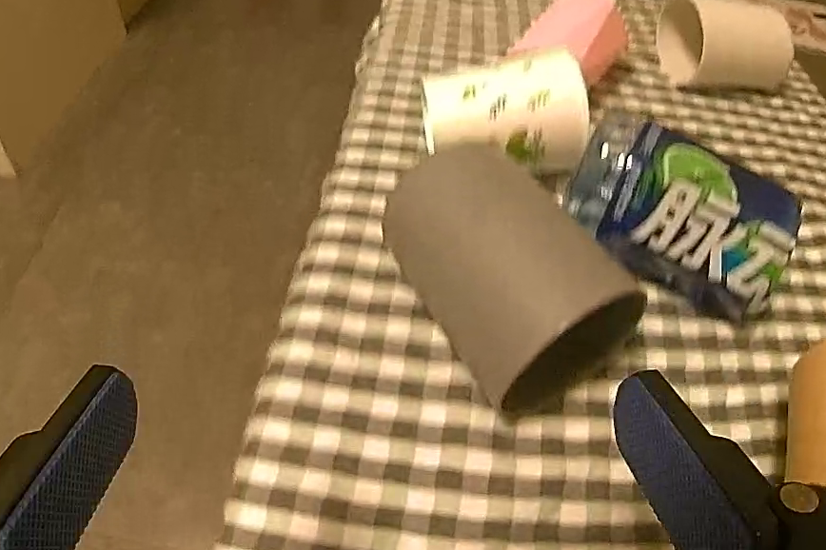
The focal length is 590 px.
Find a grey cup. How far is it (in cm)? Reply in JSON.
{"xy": [529, 301], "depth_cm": 18.9}
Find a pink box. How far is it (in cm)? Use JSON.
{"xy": [582, 21], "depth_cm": 35.4}
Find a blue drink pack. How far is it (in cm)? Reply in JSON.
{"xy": [688, 219], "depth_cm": 23.0}
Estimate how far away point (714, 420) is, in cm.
21.3
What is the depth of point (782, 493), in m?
0.06
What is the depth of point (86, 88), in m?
1.33
